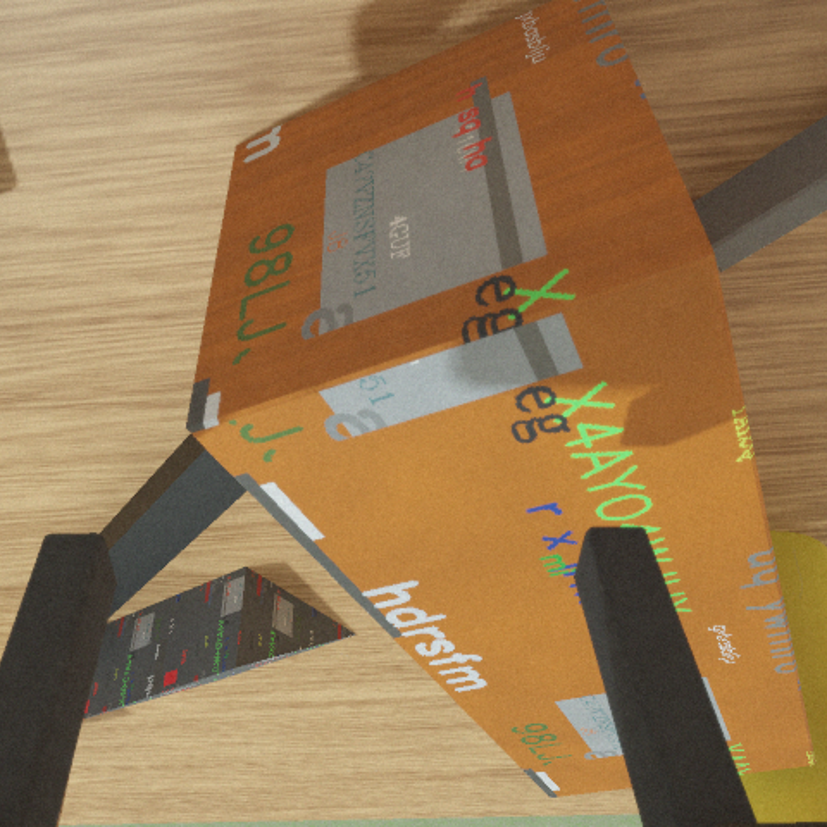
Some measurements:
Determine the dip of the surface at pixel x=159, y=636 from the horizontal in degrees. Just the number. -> 90
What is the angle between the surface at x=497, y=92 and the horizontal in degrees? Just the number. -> 90
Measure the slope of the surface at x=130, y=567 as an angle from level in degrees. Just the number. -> 0
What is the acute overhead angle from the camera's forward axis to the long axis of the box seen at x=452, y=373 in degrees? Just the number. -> 21
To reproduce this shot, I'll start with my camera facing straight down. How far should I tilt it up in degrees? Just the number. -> 49
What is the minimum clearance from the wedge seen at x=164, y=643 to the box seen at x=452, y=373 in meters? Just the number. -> 0.085
